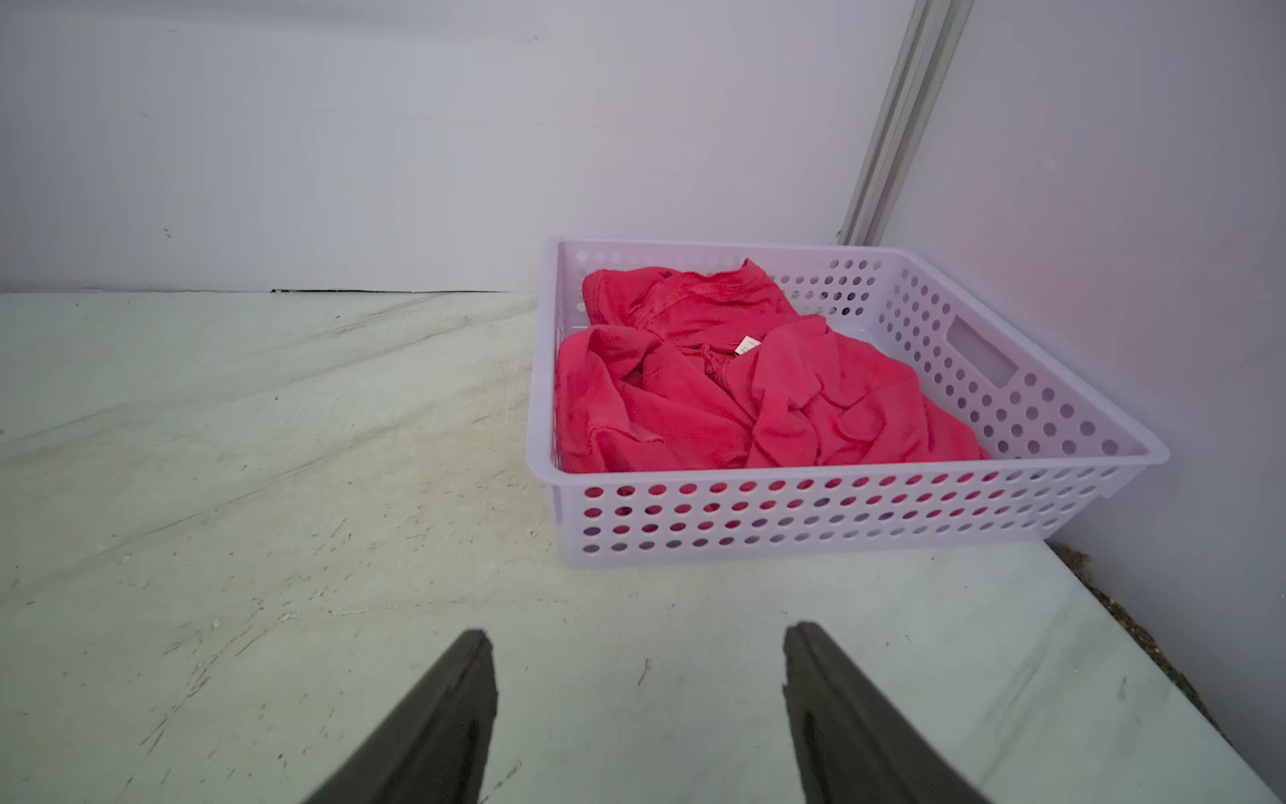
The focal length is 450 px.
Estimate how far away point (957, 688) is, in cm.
22.4
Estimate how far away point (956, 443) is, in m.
0.323
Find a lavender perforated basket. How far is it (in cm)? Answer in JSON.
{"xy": [835, 517], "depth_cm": 24.1}
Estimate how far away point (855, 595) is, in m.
0.255
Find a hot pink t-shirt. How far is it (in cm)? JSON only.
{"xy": [731, 376], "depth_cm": 32.8}
